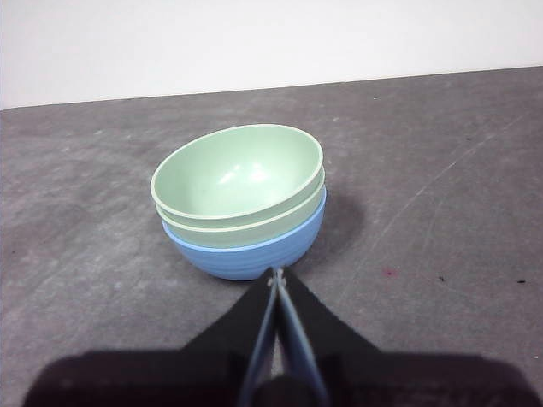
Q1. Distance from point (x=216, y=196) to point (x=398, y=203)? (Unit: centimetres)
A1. 17.7 centimetres

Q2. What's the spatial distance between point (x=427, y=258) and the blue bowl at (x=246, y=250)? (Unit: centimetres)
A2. 14.7 centimetres

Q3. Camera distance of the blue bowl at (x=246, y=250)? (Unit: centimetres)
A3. 26.4 centimetres

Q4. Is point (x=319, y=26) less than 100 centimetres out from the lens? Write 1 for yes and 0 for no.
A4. 1

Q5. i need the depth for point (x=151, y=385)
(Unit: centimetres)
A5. 5.3 centimetres

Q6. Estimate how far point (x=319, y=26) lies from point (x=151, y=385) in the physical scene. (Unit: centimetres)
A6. 72.9 centimetres

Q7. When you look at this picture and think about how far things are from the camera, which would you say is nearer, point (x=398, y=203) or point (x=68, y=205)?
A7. point (x=398, y=203)

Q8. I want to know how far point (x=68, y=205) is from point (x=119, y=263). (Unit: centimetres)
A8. 16.1 centimetres

